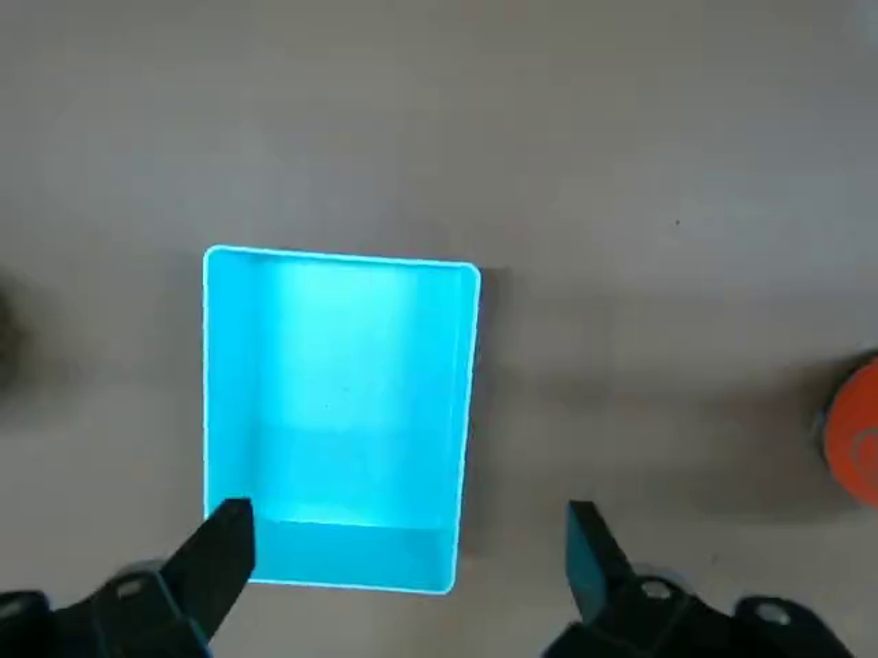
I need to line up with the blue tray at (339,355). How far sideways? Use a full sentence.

The lateral offset of the blue tray from the gripper fingertips is 10.9cm left.

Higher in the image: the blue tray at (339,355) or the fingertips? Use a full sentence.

The blue tray at (339,355) is higher in the image.

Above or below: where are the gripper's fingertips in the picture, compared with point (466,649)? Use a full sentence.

The gripper's fingertips appear above point (466,649) in the picture.

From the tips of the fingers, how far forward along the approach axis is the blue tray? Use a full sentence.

For the fingertips to be even with the blue tray, the arm must advance 42.0cm.

